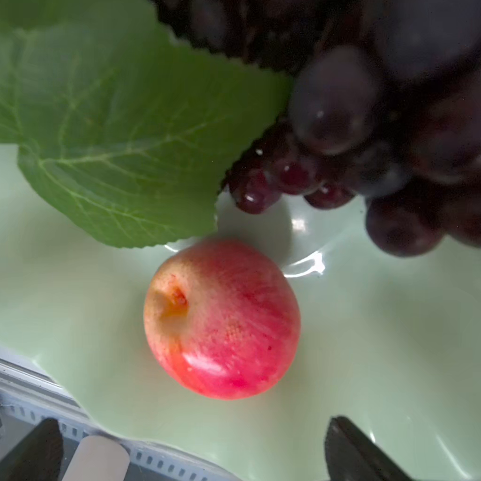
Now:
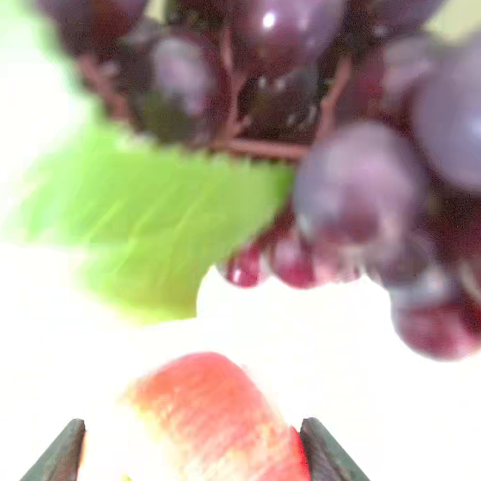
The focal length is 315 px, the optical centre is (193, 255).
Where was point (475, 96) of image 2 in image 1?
[407, 10]
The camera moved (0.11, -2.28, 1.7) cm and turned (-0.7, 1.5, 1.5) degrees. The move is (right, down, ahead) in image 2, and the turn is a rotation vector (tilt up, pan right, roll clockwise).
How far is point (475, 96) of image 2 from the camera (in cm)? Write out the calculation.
In image 1: (407, 10)
Lens distortion: small, but non-square pixels can throw off triangulation
Depth ≈ 3.6 cm
